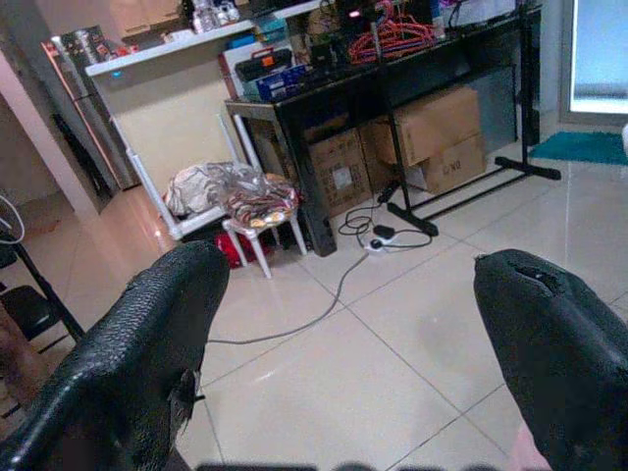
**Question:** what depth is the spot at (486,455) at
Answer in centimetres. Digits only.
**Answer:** 88.7

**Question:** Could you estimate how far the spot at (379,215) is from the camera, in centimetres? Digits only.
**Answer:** 192.4

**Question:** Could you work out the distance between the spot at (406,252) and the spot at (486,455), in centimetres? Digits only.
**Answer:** 83.4

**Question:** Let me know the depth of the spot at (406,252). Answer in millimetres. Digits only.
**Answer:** 1609

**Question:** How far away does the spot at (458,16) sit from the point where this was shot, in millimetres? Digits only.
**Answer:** 1796

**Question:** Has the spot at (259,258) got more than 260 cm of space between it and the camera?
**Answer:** no

